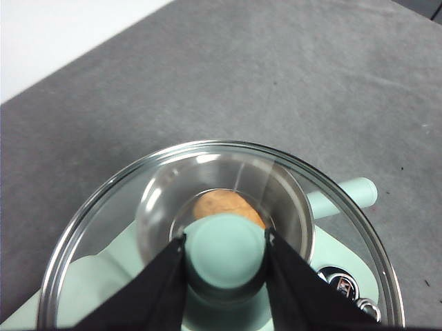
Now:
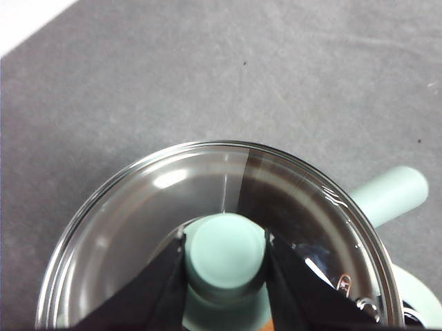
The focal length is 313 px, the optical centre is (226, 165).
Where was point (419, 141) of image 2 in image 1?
[402, 168]
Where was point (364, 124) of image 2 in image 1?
[360, 147]
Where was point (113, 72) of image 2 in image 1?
[173, 74]
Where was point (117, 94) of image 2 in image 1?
[173, 91]
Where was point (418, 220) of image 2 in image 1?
[384, 227]
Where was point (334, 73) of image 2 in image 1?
[346, 103]
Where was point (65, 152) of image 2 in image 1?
[129, 128]
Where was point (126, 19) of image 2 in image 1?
[189, 33]
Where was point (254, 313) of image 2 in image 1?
moved
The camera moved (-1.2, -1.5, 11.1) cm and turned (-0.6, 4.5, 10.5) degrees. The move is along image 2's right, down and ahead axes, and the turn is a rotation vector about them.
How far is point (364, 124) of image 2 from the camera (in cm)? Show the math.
In image 1: (360, 147)
Lens distortion: small
Without the rotation = (360, 147) rotated by (0.6, -4.5, -10.5) degrees = (326, 123)
Disparity in x = 326 - 364 = -38 px
Pixels from centre = 326 - 226 = 100 px
Depth = (focal length * move right - pixels from centre * move ahead) / disparity = (313 * (-1.2) - 100 * 11.1) / (-38) = (-375.6 - 1110) / (-38) = -1485.6 / (-38) = 39.1 cm
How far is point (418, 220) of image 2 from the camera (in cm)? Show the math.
In image 1: (384, 227)
Lens distortion: small
Without the rotation = (384, 227) rotated by (0.6, -4.5, -10.5) degrees = (362, 195)
Disparity in x = 362 - 418 = -56 px
Pixels from centre = 362 - 226 = 136 px
Depth = (focal length * move right - pixels from centre * move ahead) / disparity = (313 * (-1.2) - 136 * 11.1) / (-56) = (-375.6 - 1509.6) / (-56) = -1885.2 / (-56) = 33.7 cm
